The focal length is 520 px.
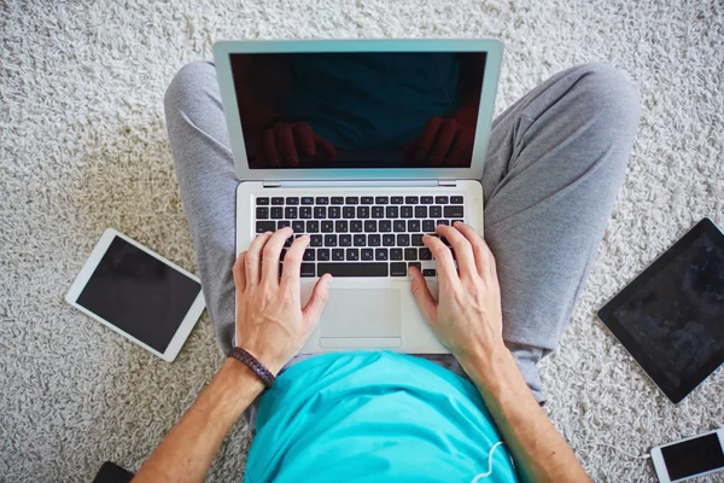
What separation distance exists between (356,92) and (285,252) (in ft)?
0.84

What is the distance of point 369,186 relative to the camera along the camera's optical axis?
76 cm

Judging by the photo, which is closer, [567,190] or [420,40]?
[420,40]

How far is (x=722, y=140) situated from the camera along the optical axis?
1.06 metres

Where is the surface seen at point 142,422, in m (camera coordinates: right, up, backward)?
(-0.42, -0.35, -1.00)

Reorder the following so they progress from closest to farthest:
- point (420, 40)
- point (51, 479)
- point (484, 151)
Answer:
point (420, 40) → point (484, 151) → point (51, 479)

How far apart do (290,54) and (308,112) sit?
82 mm

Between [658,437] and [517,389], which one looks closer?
[517,389]

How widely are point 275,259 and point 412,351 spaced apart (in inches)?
9.2

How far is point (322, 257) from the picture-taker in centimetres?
75

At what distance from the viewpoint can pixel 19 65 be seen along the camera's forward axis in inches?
41.8

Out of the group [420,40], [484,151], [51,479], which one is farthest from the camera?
[51,479]

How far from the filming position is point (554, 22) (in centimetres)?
107

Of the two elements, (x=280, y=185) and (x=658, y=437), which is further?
(x=658, y=437)

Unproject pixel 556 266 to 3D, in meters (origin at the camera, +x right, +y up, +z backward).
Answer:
(0.27, -0.03, -0.73)

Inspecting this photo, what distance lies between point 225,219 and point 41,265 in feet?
1.65

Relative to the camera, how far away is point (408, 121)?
2.16ft

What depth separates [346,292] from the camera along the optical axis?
0.74m

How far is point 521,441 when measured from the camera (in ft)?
2.22

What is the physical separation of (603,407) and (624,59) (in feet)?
2.31

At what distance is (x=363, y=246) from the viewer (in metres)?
0.75

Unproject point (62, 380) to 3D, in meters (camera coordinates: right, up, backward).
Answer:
(-0.58, -0.27, -1.01)

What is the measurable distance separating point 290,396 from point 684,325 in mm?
783
